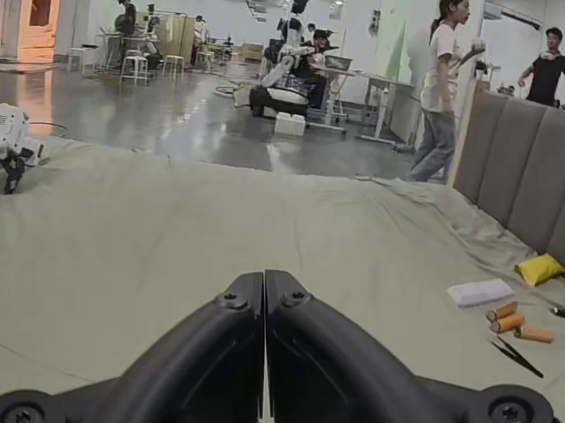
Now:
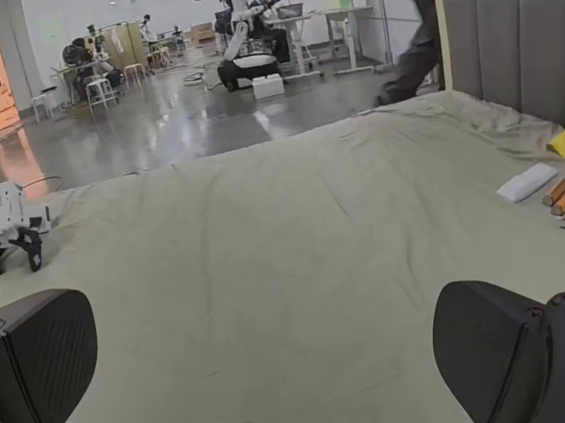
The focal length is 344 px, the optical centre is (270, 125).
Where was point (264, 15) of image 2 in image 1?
[313, 58]
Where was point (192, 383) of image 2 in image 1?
[94, 338]
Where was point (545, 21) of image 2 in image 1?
[557, 149]
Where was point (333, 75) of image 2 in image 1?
[354, 137]
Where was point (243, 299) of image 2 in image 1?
[172, 289]
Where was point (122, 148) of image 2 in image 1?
[135, 126]
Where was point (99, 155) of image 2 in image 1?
[110, 124]
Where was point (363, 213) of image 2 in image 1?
[315, 262]
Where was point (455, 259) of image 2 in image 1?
[377, 334]
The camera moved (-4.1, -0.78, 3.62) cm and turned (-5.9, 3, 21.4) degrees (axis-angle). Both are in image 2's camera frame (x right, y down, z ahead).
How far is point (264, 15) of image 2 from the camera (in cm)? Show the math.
Match in image 1: (313, 58)
Lens distortion: small
Corrected for the turn = (313, 58) rotated by (5.9, -3, -21.4) degrees = (261, 13)
Disparity in x = 261 - 264 = -3 px, too small to triangulate
Depth ~ 410.9 cm
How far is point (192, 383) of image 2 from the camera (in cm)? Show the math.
Match in image 1: (94, 338)
Lens distortion: too large to triangulate
Depth ~ 32.3 cm
